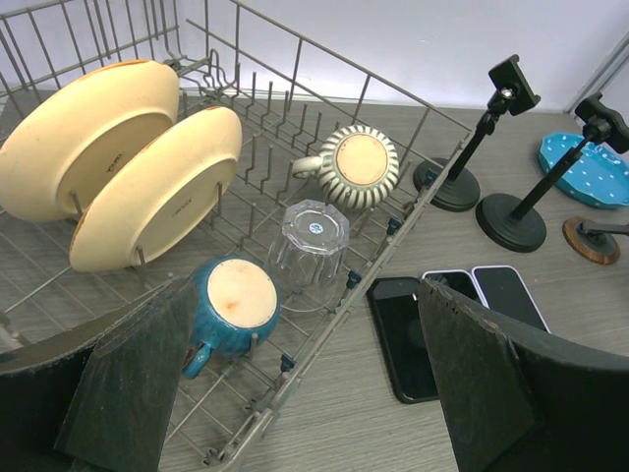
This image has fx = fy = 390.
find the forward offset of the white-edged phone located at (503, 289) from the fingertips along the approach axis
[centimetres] ~19.0 cm
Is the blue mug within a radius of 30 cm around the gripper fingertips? Yes
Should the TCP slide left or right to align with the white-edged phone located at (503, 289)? Right
